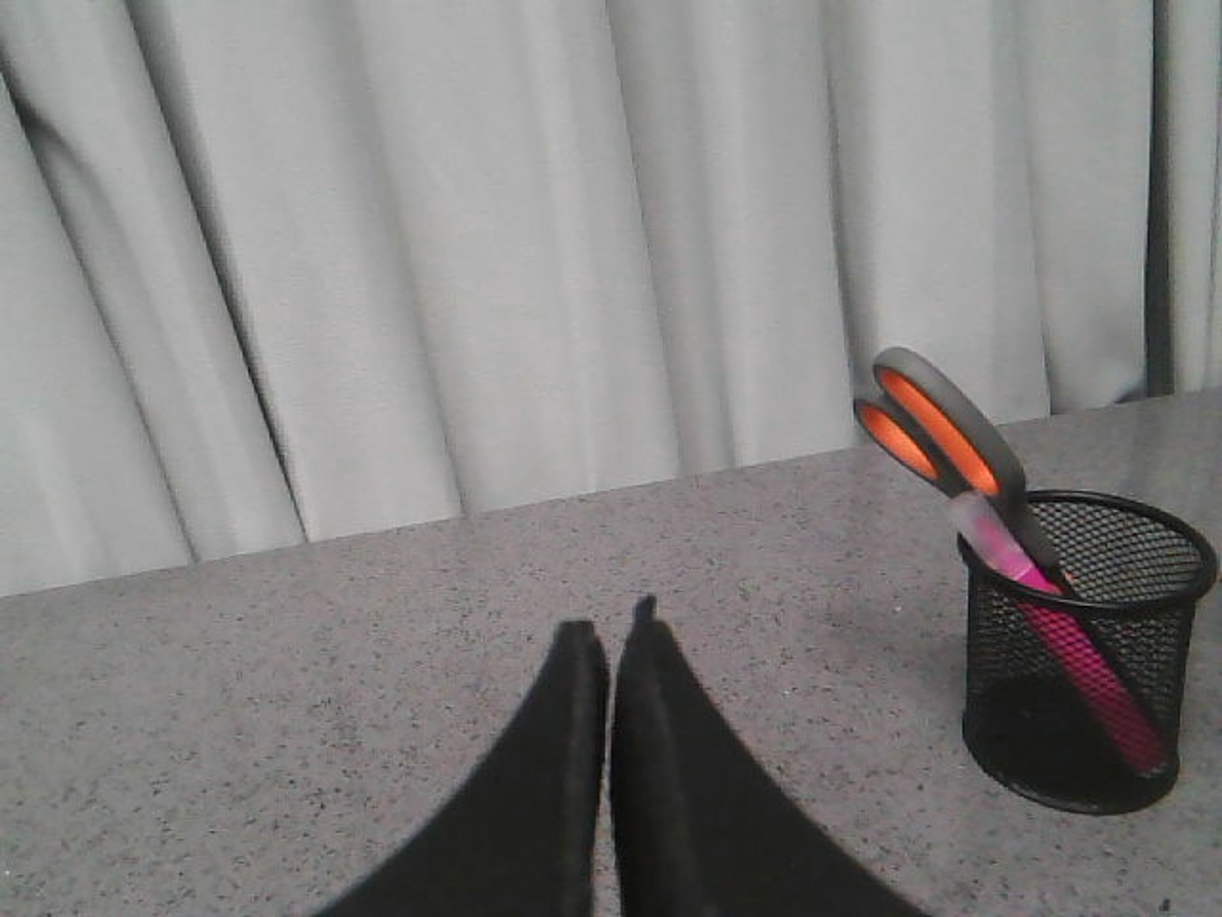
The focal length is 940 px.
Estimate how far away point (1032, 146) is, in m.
0.67
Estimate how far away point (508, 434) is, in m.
0.66
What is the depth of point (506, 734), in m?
0.08
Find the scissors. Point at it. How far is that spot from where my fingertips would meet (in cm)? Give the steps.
Where the fingertips would meet: at (609, 688), depth ≈ 11.6 cm
Scissors: at (919, 415), depth ≈ 36.1 cm
Forward = object depth - fingertip depth = 36.1 - 11.6 = 24.5 cm
Right of the fingertips ≈ 11.8 cm
Down from the fingertips ≈ -3.5 cm
Distance = sqrt(forward^2 + right^2 + down^2) = sqrt(24.5^2 + 11.8^2 + (-3.5)^2) = 27.4 cm
